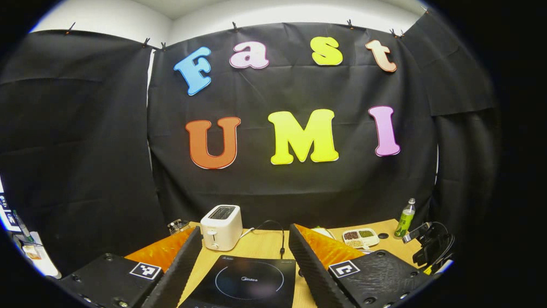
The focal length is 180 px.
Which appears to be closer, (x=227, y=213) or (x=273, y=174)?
(x=227, y=213)

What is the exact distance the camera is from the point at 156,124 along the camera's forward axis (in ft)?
2.796

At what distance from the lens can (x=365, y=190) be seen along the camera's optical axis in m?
0.803

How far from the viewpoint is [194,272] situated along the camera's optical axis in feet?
1.323

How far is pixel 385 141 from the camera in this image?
0.774 m

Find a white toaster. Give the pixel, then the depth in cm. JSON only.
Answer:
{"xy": [221, 227], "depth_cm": 54.7}

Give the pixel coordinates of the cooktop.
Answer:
(244, 287)

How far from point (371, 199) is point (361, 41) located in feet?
3.485

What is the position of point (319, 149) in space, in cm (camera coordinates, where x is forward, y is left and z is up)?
(82.9, -22.6, 2.4)

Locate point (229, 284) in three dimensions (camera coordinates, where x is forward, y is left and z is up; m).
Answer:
(0.331, 0.099, -0.405)

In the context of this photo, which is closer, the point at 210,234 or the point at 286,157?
the point at 210,234

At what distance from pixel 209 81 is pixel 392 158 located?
3.644 ft

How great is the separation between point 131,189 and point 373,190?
4.232 feet

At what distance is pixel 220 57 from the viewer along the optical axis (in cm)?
83.5

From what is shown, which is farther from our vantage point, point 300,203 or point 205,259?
point 300,203

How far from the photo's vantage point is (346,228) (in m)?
0.705

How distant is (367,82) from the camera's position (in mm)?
780

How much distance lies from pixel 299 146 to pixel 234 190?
16.21 inches

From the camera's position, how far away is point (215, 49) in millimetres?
834
